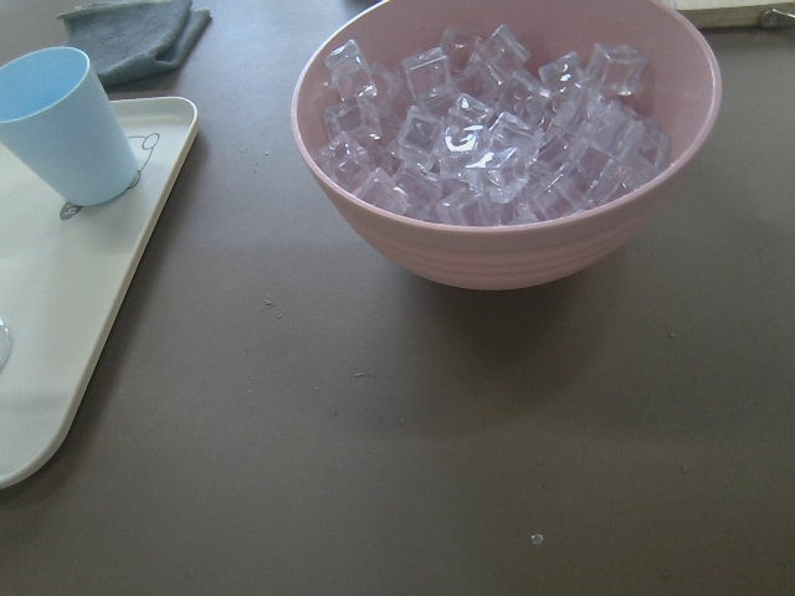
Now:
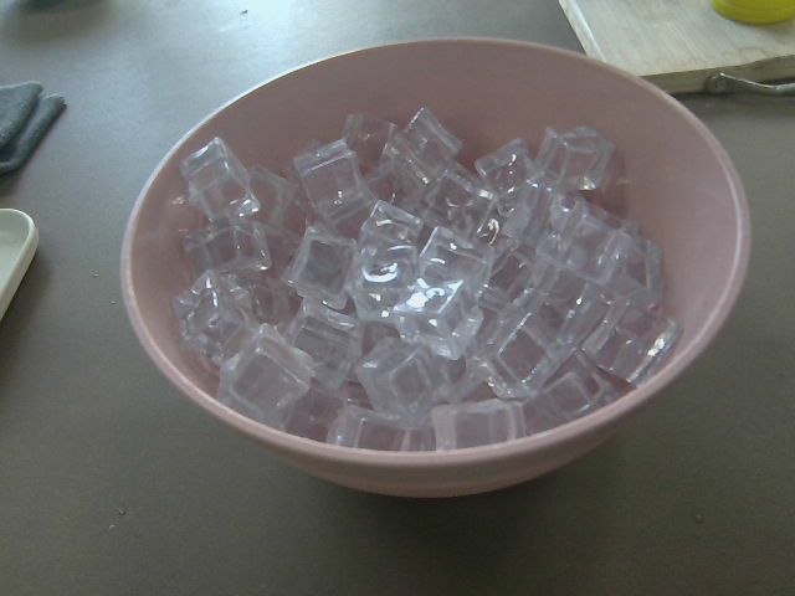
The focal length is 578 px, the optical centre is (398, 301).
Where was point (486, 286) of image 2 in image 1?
[535, 160]
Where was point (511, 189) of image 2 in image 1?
[562, 89]
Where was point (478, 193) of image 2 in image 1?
[538, 92]
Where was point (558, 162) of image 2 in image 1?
[601, 71]
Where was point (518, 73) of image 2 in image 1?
[580, 0]
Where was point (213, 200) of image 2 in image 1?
[346, 86]
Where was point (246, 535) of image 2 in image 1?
[351, 322]
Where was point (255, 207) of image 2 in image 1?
[374, 92]
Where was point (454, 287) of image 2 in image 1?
[509, 151]
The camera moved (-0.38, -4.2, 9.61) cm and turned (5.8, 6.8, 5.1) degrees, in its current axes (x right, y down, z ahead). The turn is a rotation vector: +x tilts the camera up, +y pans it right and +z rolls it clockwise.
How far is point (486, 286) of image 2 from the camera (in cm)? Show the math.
Same point in image 1: (535, 160)
Lens distortion: small
Corrected for the turn = (535, 160) rotated by (-5.8, -6.8, -5.1) degrees = (452, 215)
Shift in y = 215 − 286 = -71 px
Pixels from centre = 215 − 301 = -86 px
Depth = (focal length × move down − pixels from centre × move ahead) / shift = (578 × (-4.2) − (-86) × 9.61) / (-71) = (-2427.6 − (-826.46)) / (-71) = -1601.14 / (-71) = 22.6 cm
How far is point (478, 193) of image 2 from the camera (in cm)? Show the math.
Same point in image 1: (538, 92)
Lens distortion: small
Corrected for the turn = (538, 92) rotated by (-5.8, -6.8, -5.1) degrees = (448, 151)
Shift in y = 151 − 193 = -42 px
Pixels from centre = 151 − 301 = -150 px
Depth = (focal length × move down − pixels from centre × move ahead) / shift = (578 × (-4.2) − (-150) × 9.61) / (-42) = (-2427.6 − (-1441.5)) / (-42) = -986.1 / (-42) = 23.5 cm
